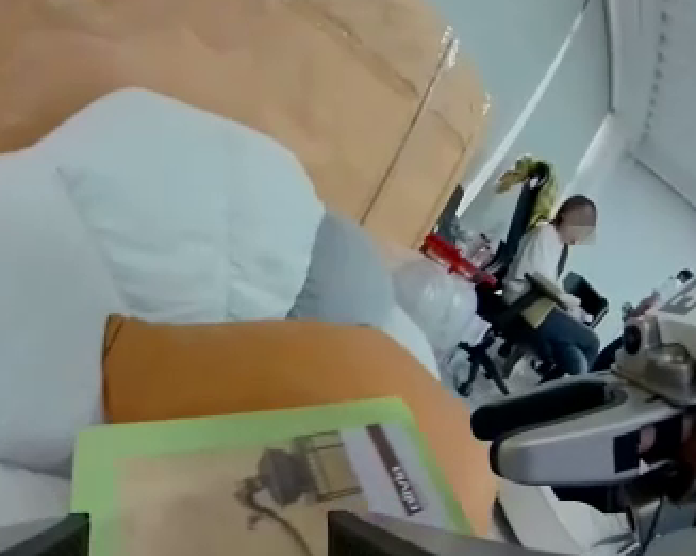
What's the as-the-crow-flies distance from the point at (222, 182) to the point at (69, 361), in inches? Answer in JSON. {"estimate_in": 11.8}
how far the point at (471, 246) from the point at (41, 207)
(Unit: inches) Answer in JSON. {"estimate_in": 83.3}
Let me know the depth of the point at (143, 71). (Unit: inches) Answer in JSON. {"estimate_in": 14.2}
